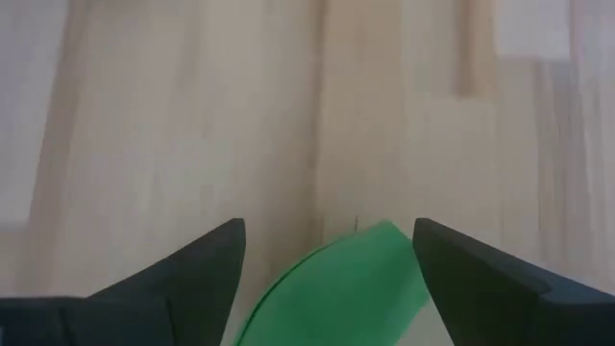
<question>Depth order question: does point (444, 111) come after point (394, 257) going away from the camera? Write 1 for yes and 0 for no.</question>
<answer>1</answer>
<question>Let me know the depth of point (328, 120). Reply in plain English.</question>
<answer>Relative to the camera, point (328, 120) sits at a depth of 6.3 inches.</answer>
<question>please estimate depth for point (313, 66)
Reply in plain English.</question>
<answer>Point (313, 66) sits 6.4 inches from the camera.</answer>
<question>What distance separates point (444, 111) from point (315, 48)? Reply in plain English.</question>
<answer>Point (444, 111) and point (315, 48) sit about 2.9 inches from each other.</answer>
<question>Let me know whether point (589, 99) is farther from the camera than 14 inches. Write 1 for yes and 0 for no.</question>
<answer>0</answer>
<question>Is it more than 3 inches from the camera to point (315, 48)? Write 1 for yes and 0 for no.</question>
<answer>1</answer>
